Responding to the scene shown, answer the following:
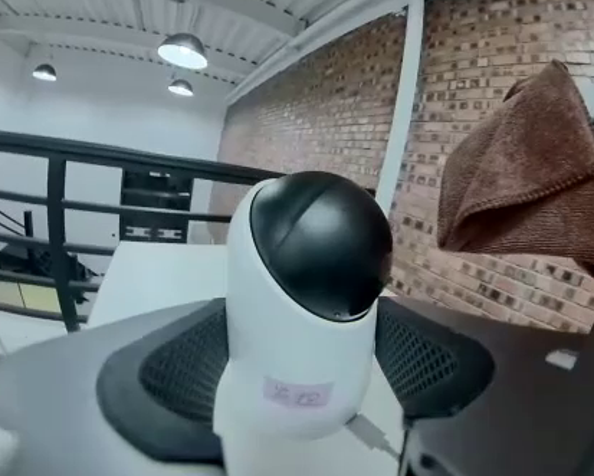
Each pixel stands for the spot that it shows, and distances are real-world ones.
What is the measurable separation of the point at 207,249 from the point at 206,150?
17.889 ft

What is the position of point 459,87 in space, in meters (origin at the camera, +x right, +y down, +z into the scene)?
(0.843, -0.736, 0.777)

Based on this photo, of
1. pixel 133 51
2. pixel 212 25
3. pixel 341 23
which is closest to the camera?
pixel 341 23

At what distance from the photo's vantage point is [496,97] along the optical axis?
0.64 meters

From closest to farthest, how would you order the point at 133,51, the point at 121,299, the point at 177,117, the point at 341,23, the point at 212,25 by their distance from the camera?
1. the point at 121,299
2. the point at 341,23
3. the point at 212,25
4. the point at 133,51
5. the point at 177,117

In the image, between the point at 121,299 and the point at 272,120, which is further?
the point at 272,120

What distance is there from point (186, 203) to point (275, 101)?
4027mm

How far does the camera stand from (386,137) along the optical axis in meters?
1.21

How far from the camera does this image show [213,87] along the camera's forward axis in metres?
4.43

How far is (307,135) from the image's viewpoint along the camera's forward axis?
6.325 feet

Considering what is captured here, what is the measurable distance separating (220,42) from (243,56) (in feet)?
1.84

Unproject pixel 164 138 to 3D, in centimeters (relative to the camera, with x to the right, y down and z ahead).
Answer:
(-322.8, -226.8, 441.9)

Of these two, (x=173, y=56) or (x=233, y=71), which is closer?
(x=173, y=56)

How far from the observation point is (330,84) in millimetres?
1617

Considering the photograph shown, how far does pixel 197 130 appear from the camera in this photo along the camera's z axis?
15.573ft

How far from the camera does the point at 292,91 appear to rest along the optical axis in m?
2.16

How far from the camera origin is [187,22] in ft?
6.80

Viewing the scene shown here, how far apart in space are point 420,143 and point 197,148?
17.596 feet

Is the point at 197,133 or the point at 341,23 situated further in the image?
the point at 197,133

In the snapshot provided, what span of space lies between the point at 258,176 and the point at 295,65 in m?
2.18

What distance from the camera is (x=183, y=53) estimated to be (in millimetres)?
1420

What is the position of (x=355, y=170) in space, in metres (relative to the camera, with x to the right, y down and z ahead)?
(0.417, -0.468, 1.441)

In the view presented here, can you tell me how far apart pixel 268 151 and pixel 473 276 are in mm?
2516
